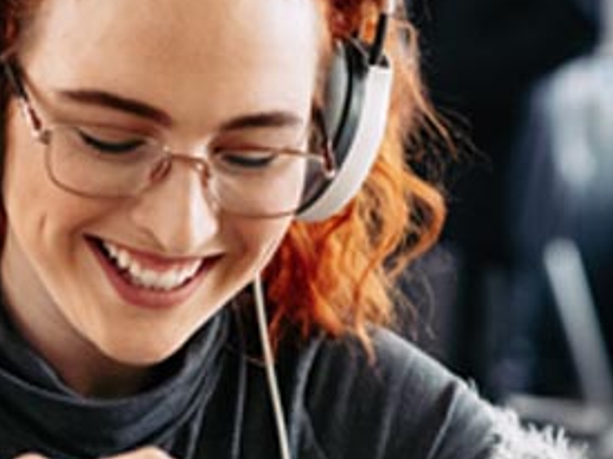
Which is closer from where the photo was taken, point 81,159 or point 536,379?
point 81,159

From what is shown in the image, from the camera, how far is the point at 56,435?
4.38ft

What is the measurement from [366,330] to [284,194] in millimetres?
236

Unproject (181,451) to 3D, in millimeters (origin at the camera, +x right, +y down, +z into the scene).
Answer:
(-76, 136, 1386)

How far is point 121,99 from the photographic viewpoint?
47.5 inches

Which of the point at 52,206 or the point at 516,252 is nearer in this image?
the point at 52,206

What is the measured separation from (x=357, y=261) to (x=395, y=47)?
0.49 feet

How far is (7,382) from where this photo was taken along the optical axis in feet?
4.34

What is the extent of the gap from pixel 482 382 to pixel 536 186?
2.63 ft

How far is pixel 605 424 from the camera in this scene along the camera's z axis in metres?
2.55

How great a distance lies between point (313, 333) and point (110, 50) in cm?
32

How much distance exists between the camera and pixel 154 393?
135 cm

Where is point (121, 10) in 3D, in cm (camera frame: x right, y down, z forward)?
(-10, -12, 122)

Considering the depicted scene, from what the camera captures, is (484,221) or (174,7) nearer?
(174,7)

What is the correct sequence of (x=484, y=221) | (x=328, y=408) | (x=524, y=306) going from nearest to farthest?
(x=328, y=408), (x=484, y=221), (x=524, y=306)

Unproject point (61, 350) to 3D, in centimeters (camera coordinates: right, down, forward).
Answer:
(-15, 7, 136)

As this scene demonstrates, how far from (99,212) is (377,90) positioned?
0.19 metres

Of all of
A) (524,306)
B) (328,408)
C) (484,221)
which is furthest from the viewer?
(524,306)

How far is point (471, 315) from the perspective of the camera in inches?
168

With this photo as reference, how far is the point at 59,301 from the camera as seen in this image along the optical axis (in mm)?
1270

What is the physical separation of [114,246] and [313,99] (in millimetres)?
148

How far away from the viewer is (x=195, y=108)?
1.20 meters

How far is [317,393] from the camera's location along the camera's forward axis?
1444mm
